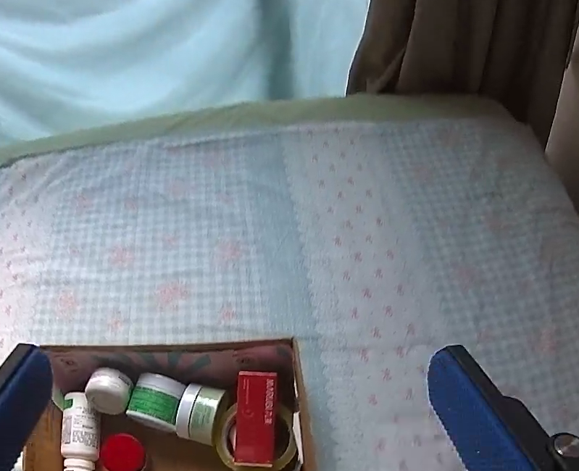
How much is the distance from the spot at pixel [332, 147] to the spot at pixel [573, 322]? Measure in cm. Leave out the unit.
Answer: 50.7
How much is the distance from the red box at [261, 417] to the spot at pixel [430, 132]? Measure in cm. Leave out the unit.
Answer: 60.1
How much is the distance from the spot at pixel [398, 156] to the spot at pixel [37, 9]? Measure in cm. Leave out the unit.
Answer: 86.5
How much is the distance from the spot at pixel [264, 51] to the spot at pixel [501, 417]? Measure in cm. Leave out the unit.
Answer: 105.1
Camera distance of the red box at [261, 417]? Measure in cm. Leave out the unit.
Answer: 44.4
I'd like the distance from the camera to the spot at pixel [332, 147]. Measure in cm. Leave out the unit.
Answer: 78.6
